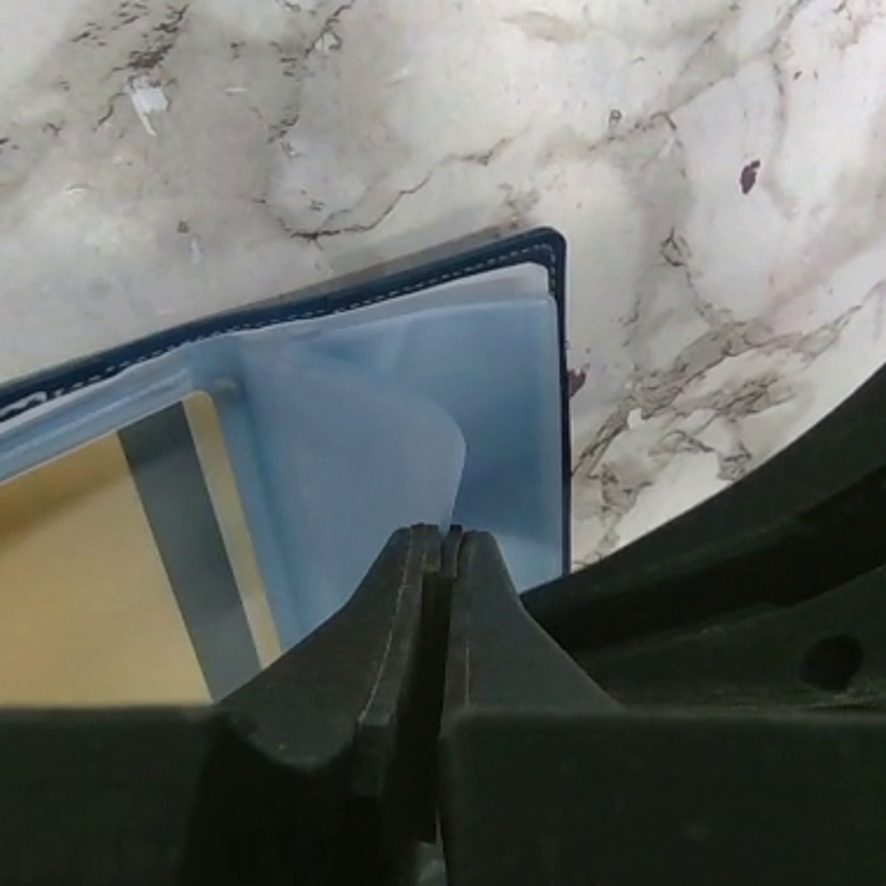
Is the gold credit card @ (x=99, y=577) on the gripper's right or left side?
Left

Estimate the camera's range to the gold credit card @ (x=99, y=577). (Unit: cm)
16.4 cm

